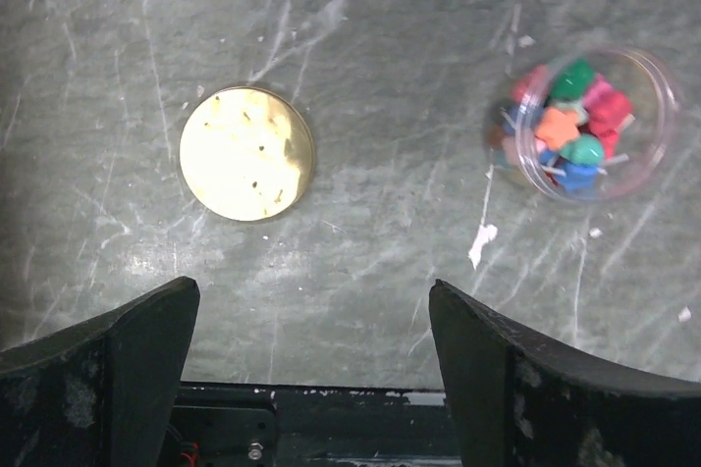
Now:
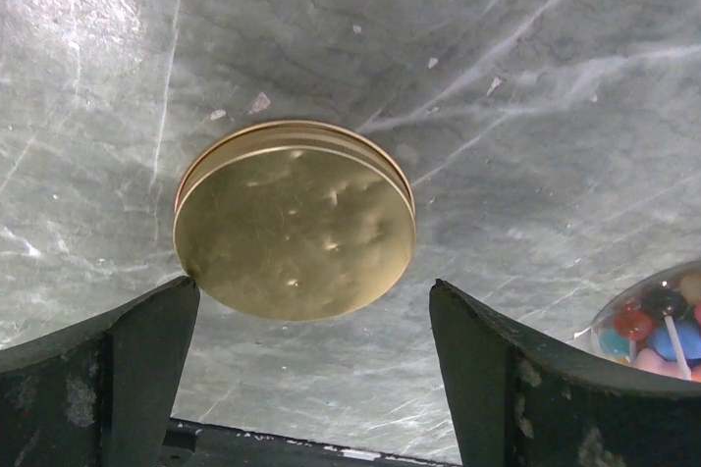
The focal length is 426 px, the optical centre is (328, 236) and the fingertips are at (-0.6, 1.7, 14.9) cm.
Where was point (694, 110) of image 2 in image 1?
[399, 0]
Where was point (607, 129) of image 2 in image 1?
[365, 29]
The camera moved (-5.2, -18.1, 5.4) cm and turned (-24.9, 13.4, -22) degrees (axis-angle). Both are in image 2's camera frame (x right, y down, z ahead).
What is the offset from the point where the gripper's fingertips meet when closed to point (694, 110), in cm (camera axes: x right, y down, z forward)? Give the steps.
Same point in image 1: (399, 0)
Lens distortion: small
Without the rotation = (399, 0) rotated by (24.9, -13.4, 22) degrees = (467, -267)
Parallax in y = -267 - 110 = -377 px
Pixels from centre = -267 - 236 = -503 px
Depth = (focal length × move down - pixels from centre × move ahead) / parallax = (426 × (-18.1) - (-503) × 5.4) / (-377) = (-7710.6 - (-2716.2)) / (-377) = -4994.4 / (-377) = 13.2 cm
Right of the camera ≈ 11.5 cm
Down from the camera ≈ -4.0 cm
Offset = (right, down, depth) - fingertips = (11.5, -4.0, 13.2) - (-0.6, 1.7, 14.9) = (12.1, -5.7, -1.7) cm
Between the fingers? no
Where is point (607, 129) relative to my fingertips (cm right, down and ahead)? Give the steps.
Same point in image 1: (365, 29)
Lens distortion: small
Without the rotation = (365, 29) rotated by (24.9, -13.4, 22) degrees = (409, -247)
Parallax in y = -247 - 129 = -376 px
Pixels from centre = -247 - 236 = -483 px
Depth = (focal length × move down - pixels from centre × move ahead) / parallax = (426 × (-18.1) - (-483) × 5.4) / (-376) = (-7710.6 - (-2608.2)) / (-376) = -5102.4 / (-376) = 13.6 cm
Right of the camera = (x - centre x) × depth / focal length = (607 - 328) × 13.6 / 426 = 8.9 cm
Down from the camera = (y - centre y) × depth / focal length = (129 - 236) × 13.6 / 426 = -3.4 cm
Offset = (right, down, depth) - fingertips = (8.9, -3.4, 13.6) - (-0.6, 1.7, 14.9) = (9.5, -5.1, -1.3) cm
Between the fingers? no
